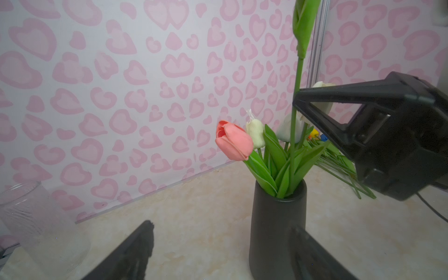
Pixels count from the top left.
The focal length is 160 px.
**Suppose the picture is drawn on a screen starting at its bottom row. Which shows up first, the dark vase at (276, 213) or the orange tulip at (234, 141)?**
the dark vase

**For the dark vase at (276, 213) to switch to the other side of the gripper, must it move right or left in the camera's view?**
left

